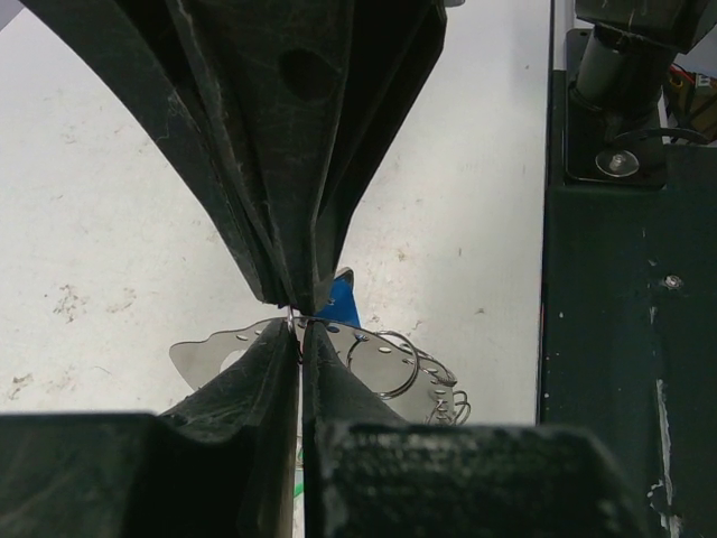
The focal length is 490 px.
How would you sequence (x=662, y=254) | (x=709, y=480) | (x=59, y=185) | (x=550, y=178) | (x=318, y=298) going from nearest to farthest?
(x=318, y=298) < (x=709, y=480) < (x=662, y=254) < (x=550, y=178) < (x=59, y=185)

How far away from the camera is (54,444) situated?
0.030 m

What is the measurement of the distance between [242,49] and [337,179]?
1.57 inches

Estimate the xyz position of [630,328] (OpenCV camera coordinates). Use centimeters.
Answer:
(17.2, 3.8, 32.2)

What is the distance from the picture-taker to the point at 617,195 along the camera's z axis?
382mm

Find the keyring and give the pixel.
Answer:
(206, 353)

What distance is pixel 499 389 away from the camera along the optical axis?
30.8cm

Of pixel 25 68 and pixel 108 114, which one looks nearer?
pixel 108 114

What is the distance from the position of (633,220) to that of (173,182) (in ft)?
1.237

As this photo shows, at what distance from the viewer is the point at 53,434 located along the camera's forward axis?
0.100 ft

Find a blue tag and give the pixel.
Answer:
[338, 299]

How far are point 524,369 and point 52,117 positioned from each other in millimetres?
535

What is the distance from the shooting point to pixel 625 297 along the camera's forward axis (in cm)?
33.5

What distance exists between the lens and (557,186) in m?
0.392

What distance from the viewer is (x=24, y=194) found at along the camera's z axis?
442 mm

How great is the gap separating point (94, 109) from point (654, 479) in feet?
1.908

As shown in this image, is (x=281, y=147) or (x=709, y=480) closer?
(x=281, y=147)

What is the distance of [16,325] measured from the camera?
35.9cm

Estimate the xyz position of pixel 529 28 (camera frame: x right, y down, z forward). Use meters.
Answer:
(0.174, -0.246, 0.513)
